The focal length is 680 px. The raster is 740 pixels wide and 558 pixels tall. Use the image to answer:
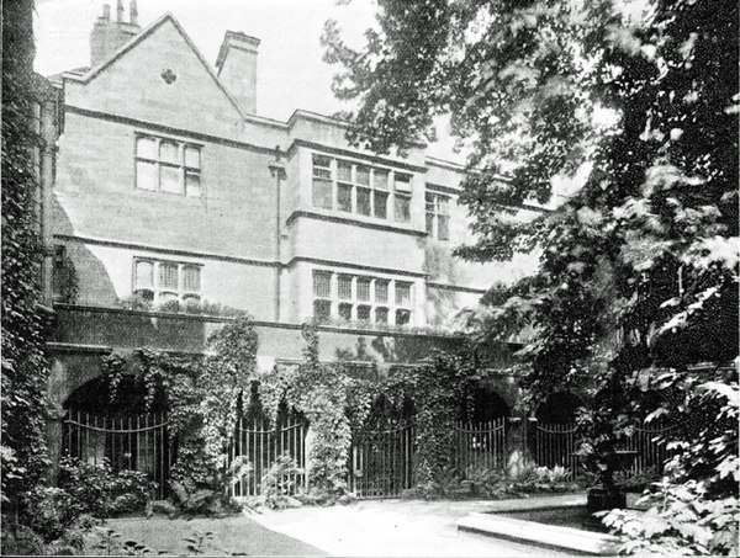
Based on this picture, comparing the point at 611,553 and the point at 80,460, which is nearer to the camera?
the point at 611,553

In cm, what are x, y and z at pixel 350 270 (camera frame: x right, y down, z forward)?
(-55, -25, 1962)

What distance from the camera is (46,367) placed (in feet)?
37.3

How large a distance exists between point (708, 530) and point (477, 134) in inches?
389

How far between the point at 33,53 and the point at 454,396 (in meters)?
11.6

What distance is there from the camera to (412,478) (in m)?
17.1

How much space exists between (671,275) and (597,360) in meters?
3.55

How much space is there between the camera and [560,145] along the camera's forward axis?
12.6 metres

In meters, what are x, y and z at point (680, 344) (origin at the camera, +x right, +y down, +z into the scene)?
(4.02, 0.85, 8.85)

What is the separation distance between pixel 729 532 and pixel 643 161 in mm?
5304

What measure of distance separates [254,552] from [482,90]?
25.2 ft

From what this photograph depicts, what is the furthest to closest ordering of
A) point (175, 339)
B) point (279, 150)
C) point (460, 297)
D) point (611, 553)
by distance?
point (460, 297), point (279, 150), point (175, 339), point (611, 553)

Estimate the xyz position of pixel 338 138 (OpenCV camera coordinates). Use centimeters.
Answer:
(-92, -412, 2000)

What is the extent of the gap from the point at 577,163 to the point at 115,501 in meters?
10.4

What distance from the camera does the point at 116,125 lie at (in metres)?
17.9

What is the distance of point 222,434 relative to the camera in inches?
566

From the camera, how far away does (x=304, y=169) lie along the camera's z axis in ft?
63.8

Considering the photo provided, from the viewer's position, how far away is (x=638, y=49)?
8609 mm

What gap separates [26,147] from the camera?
995 centimetres

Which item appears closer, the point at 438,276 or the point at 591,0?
the point at 591,0

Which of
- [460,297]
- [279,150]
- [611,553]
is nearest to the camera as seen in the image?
[611,553]

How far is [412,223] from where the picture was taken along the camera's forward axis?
68.4ft
